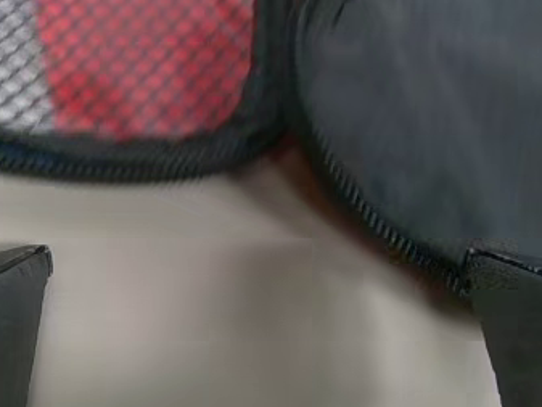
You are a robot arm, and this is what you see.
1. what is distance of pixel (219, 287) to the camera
Its depth is about 0.112 metres.
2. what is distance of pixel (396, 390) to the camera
Its depth is about 0.113 metres.
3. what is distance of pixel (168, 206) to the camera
Its depth is about 0.115 metres.
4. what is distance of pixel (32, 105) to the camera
Its depth is about 0.113 metres.
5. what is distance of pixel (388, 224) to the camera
Its depth is about 0.124 metres.
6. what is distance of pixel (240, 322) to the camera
Its depth is about 0.110 metres.
